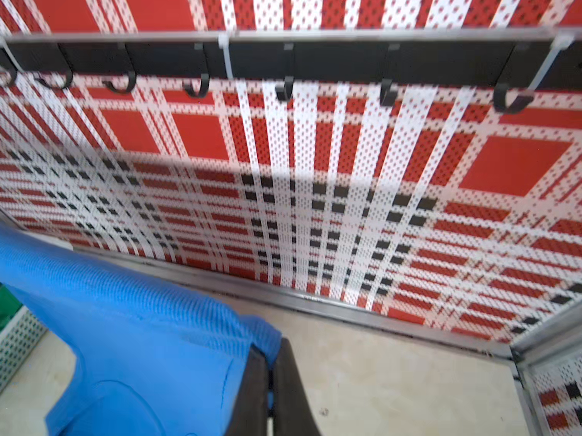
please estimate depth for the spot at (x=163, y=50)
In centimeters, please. approximately 22.9 cm
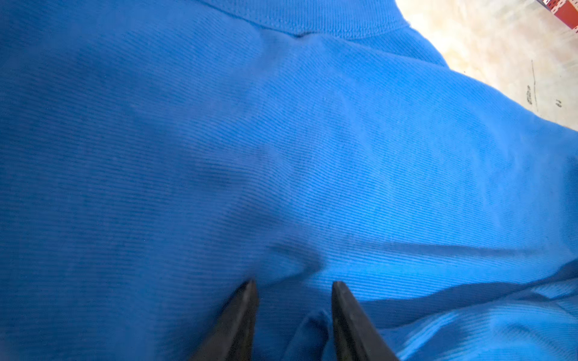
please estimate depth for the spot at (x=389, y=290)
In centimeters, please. approximately 11.5 cm
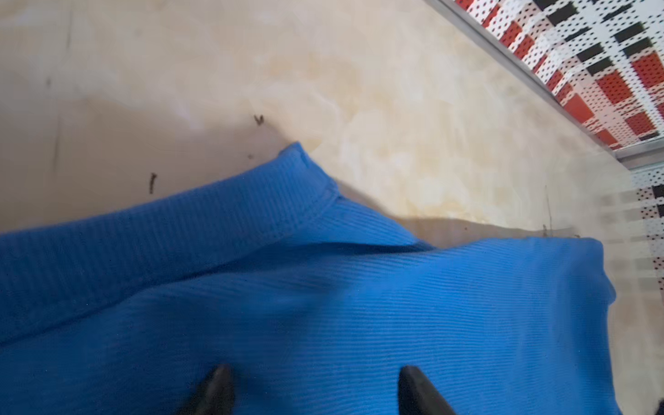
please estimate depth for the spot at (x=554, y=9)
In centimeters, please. approximately 33.8 cm
